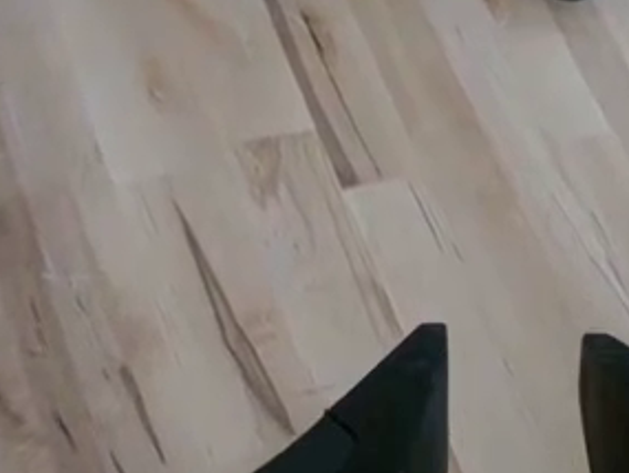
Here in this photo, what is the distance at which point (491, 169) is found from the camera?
34.9 centimetres

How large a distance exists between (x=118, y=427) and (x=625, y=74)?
340 mm

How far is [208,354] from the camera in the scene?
273mm

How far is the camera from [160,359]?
10.57 inches

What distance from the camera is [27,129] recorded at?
0.954 feet

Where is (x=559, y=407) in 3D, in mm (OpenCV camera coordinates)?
(108, 76, 304)

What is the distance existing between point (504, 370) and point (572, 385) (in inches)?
1.42

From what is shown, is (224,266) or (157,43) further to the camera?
(157,43)

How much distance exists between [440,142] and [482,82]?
0.167ft

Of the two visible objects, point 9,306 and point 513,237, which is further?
point 513,237

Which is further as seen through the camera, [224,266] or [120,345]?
[224,266]

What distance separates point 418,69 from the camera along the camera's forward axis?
36.1 centimetres

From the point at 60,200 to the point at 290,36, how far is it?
130 millimetres

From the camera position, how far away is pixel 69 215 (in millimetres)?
281

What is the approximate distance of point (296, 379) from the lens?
0.912 feet

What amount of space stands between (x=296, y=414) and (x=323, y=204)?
0.090 meters

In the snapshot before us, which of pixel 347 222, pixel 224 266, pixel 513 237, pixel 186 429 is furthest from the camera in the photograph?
pixel 513 237

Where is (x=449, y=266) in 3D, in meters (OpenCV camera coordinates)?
(0.061, 0.013, 0.318)

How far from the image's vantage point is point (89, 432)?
25.3cm

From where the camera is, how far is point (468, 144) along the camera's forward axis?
351 mm

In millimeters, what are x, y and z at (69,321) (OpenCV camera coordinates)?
(-82, 29, 266)

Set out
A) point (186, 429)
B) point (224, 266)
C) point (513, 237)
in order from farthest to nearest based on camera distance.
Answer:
point (513, 237) → point (224, 266) → point (186, 429)

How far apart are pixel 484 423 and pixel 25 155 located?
8.06 inches
